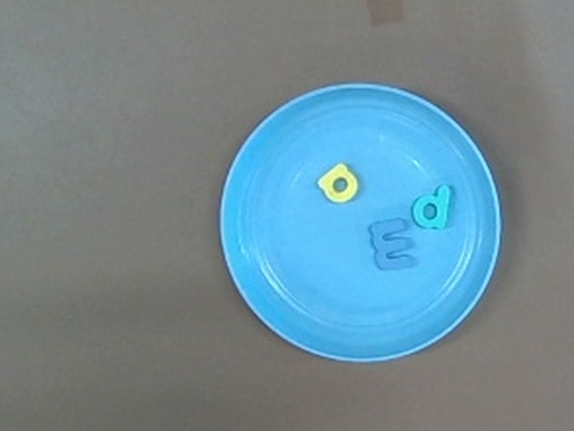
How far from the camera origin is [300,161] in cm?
55.8

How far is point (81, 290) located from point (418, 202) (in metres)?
0.261

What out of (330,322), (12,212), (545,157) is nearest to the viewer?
(545,157)

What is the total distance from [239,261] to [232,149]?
0.269 feet

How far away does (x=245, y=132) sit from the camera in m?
0.567

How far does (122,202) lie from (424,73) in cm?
24.1

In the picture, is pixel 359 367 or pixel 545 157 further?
pixel 359 367

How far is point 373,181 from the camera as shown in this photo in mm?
551

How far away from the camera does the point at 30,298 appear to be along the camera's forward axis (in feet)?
2.002

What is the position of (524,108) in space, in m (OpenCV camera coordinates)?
(0.169, -0.077, 0.529)

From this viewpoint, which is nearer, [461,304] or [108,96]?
[461,304]

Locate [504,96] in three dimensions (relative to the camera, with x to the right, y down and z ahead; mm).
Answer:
(155, -85, 530)

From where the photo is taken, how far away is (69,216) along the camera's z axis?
59.8 cm

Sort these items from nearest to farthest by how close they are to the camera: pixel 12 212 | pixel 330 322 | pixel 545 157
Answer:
pixel 545 157 < pixel 330 322 < pixel 12 212

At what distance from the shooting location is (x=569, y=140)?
52.5 centimetres

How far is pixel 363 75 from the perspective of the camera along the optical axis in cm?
54.8

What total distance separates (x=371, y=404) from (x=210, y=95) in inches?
10.16

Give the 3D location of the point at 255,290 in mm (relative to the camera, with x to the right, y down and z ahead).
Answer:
(-21, 55, 561)

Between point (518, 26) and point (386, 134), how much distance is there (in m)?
0.121

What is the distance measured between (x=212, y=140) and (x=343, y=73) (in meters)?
0.107

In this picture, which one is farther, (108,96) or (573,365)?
(108,96)

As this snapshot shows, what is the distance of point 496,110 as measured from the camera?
532mm

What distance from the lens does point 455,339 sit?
555mm
